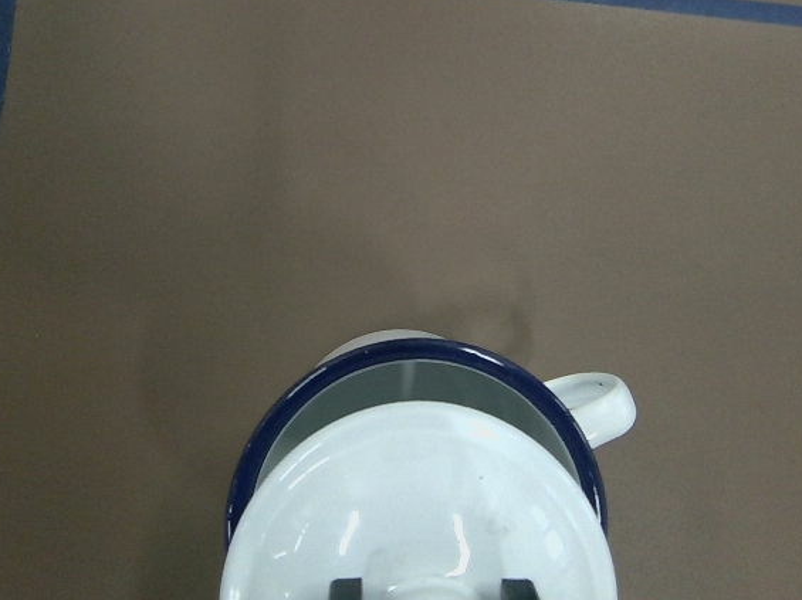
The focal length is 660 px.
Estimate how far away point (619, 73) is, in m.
0.299
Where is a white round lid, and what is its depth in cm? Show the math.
Pixel: (415, 501)
Opposite edges: (250, 500), (586, 500)
Span in pixels = 586 - 250 = 336 px
Actual span ≈ 8.6 cm
Distance from the camera = focal length × actual span / span in pixels = 660 × 8.6 / 336 = 16.9 cm
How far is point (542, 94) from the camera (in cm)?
29.8
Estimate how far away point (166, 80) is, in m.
0.292
